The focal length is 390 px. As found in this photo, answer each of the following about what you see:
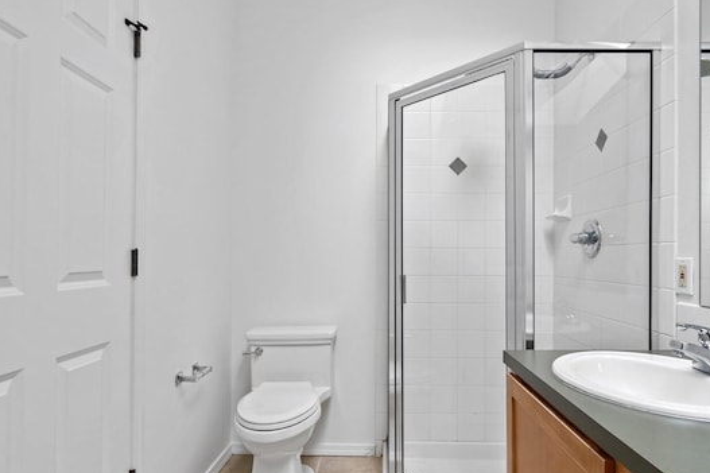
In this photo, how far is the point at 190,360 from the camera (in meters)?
1.79

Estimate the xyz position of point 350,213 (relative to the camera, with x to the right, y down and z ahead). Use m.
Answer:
(-0.02, -0.13, 2.31)

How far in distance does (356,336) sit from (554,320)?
43.9 inches

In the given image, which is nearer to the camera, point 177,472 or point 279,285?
point 177,472

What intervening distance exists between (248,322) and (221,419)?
0.53 metres

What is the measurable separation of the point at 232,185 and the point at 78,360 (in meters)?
1.39

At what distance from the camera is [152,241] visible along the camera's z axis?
4.96 feet

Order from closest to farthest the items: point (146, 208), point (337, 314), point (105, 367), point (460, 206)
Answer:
1. point (105, 367)
2. point (146, 208)
3. point (460, 206)
4. point (337, 314)

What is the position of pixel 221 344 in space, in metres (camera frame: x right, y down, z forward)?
(-0.73, 0.59, 2.16)

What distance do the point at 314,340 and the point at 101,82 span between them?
1.44m

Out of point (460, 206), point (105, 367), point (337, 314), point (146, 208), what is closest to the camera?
point (105, 367)

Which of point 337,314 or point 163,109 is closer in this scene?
point 163,109

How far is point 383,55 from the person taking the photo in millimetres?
2342

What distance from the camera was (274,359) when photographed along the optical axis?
82.5 inches

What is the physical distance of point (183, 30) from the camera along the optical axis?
179 centimetres

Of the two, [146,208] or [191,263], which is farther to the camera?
[191,263]

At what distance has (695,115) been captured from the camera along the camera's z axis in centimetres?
116

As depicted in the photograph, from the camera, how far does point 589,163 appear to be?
1551 mm

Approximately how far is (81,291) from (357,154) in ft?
5.10

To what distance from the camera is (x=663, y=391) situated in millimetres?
931

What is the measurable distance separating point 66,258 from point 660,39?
6.52 feet

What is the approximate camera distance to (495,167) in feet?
5.34

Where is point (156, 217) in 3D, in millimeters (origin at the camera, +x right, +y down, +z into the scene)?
(-758, -70, 1547)
